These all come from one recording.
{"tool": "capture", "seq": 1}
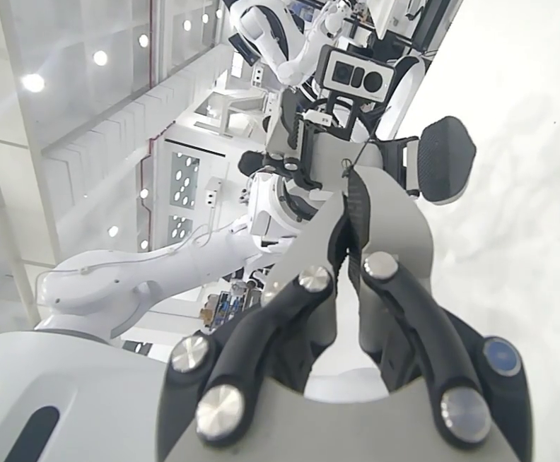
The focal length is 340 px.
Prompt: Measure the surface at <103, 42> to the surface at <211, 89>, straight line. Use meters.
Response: 1.71 m.

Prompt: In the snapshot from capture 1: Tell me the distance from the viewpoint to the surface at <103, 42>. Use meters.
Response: 4.68 m.

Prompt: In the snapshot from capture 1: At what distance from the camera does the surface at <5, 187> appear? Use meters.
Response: 4.37 m.

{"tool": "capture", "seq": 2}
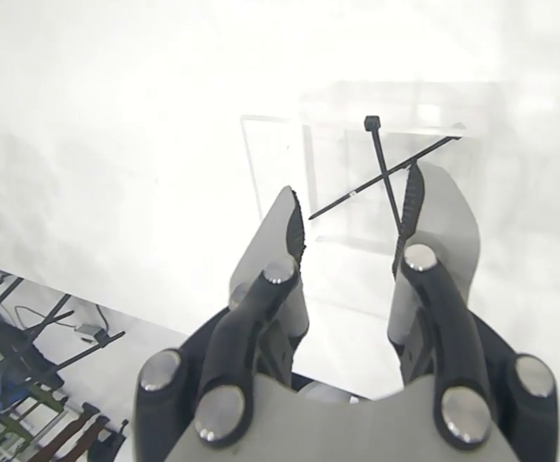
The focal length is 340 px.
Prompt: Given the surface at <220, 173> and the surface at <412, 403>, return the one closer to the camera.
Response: The surface at <412, 403>.

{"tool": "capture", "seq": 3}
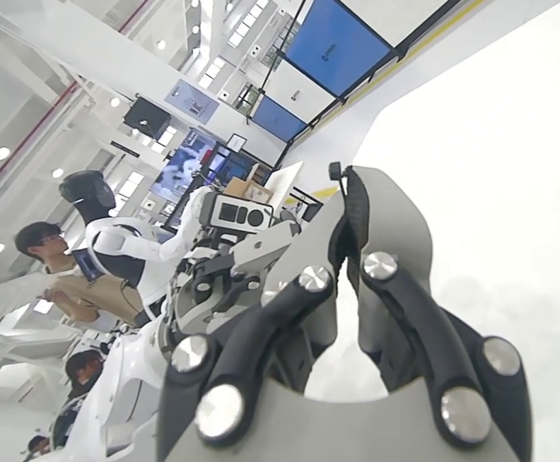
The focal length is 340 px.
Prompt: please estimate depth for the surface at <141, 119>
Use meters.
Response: 5.34 m.

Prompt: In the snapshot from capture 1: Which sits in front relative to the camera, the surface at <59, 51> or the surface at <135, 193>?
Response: The surface at <59, 51>.

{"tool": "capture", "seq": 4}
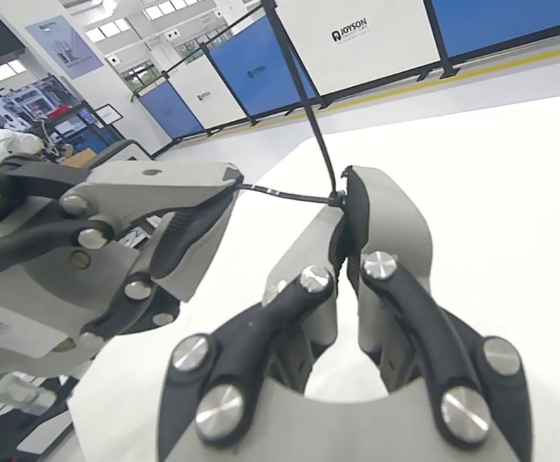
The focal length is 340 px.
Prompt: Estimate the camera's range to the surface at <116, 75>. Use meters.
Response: 4.66 m.

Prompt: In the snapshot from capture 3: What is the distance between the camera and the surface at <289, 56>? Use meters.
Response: 3.35 m.

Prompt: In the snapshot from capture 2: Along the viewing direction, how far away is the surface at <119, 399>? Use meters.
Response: 3.69 m.

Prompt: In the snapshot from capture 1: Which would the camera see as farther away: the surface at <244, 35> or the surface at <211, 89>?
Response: The surface at <211, 89>.

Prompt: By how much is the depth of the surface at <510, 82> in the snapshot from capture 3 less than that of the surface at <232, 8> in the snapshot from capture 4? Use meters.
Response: 5.61 m.

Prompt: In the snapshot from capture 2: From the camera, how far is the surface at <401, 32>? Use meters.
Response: 0.11 m.

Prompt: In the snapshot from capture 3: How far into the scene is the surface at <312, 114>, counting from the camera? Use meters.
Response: 4.16 m.

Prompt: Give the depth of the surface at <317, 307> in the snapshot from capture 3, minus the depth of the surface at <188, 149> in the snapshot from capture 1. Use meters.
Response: -5.62 m.

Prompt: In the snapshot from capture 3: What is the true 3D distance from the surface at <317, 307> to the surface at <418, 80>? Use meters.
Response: 2.35 m.

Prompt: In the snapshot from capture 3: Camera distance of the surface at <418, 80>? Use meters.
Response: 1.96 m.

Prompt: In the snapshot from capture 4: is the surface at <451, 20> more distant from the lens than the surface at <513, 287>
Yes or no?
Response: Yes.

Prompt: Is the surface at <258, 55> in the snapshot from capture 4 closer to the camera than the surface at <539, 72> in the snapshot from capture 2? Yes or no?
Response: No.

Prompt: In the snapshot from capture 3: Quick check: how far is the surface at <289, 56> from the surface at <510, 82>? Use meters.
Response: 3.51 m.

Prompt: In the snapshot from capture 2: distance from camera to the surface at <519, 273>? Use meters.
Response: 0.14 m.

